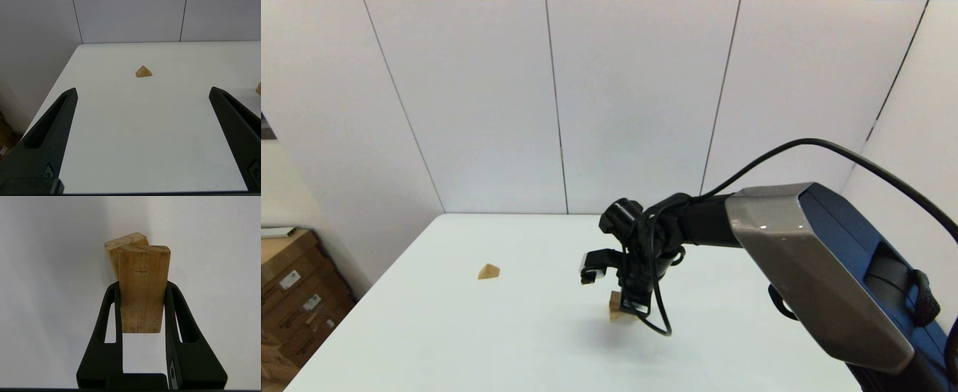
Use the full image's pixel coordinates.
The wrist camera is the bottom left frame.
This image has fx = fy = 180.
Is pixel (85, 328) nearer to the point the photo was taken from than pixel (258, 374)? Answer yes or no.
Yes
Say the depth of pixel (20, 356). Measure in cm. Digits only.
21.8
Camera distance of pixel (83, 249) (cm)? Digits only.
18.3
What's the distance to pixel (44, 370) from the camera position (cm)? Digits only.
23.7
